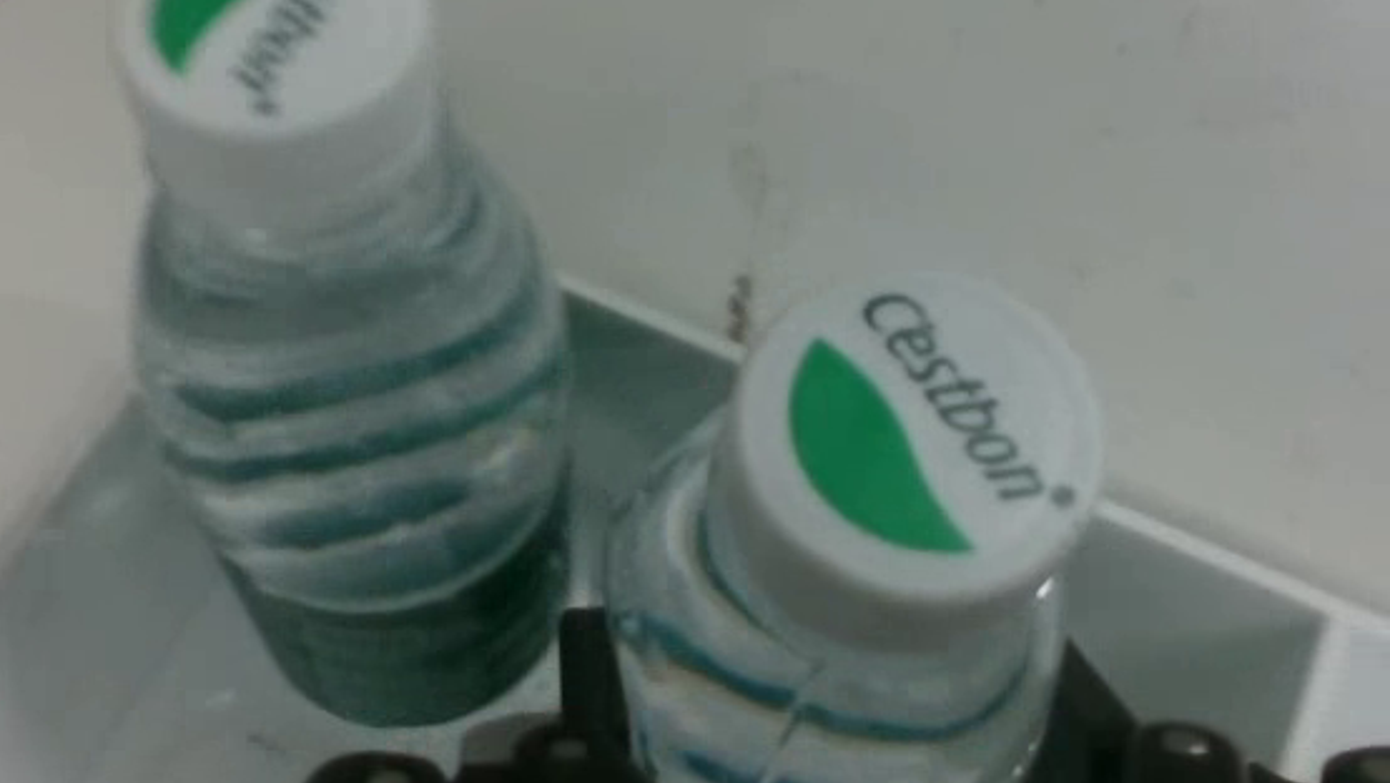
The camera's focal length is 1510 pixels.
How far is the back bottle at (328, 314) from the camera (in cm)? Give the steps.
True size ≈ 5.2 cm
Opposite edges: (136, 327), (560, 300)
Size in pixels = √((560 - 136)² + (327 - 300)²) = 425 px
Depth = focal length × true size / size in pixels = 1510 × 5.2 / 425 = 18.5 cm
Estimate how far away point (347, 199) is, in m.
0.15
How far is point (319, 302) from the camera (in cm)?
16.9
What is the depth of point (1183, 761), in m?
0.14
